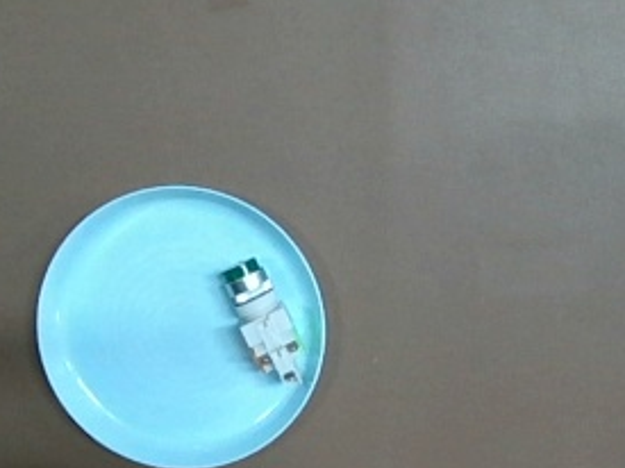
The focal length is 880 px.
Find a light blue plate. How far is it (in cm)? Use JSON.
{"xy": [144, 355], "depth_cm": 57.8}
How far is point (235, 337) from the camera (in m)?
0.575
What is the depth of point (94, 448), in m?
0.596
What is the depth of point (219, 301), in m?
0.571
